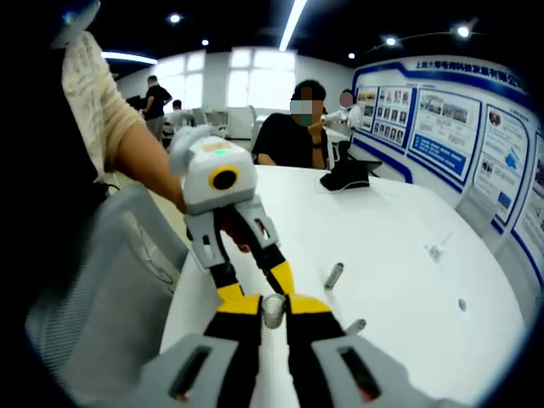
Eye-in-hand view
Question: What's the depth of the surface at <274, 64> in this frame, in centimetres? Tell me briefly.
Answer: The range from the camera to the surface at <274, 64> is 330cm.

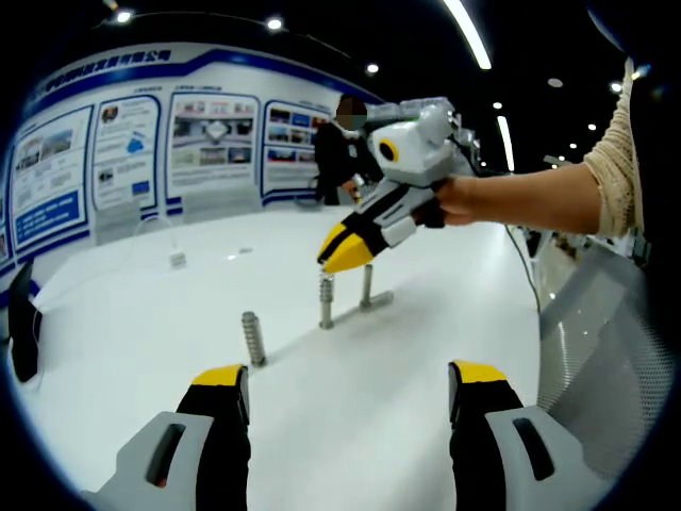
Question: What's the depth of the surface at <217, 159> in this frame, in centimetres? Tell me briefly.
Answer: The range from the camera to the surface at <217, 159> is 173cm.

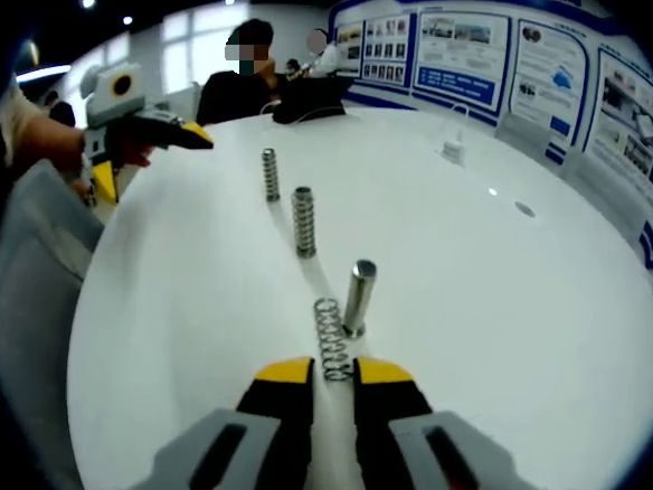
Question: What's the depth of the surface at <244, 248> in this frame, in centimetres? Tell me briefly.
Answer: The range from the camera to the surface at <244, 248> is 19cm.

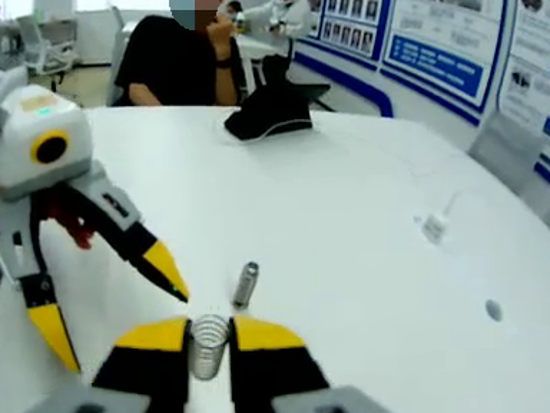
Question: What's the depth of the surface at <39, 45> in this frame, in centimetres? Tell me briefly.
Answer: The range from the camera to the surface at <39, 45> is 164cm.

